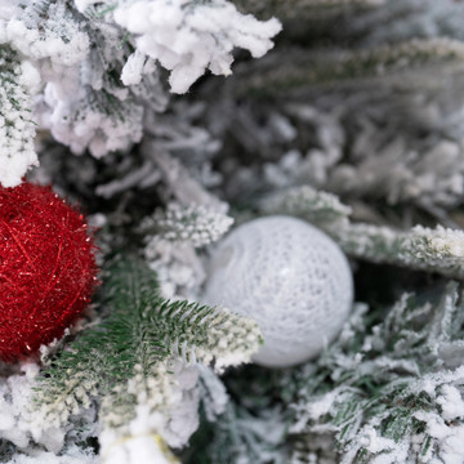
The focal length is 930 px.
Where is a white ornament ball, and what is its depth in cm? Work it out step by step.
Position in the image: (282, 286)
Endpoints: (236, 228), (329, 342)
Apparent size = √((329 − 236)² + (342 − 228)²) = 147 px
True size ≈ 6.4 cm
Depth = focal length × true size / apparent size = 930 × 6.4 / 147 = 40.5 cm
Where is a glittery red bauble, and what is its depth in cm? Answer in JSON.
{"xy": [7, 267], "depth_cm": 35.8}
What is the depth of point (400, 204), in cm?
49.9
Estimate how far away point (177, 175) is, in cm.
44.7
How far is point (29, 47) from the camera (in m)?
0.349
